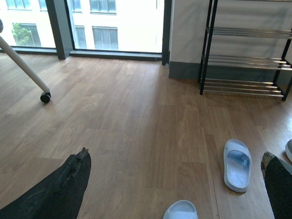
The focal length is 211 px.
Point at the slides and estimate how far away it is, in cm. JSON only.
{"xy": [237, 164], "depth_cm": 73.7}
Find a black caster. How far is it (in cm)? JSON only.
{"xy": [44, 96], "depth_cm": 115.0}
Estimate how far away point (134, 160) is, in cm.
78.2
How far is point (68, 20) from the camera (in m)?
1.793
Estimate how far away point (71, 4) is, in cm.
183.3
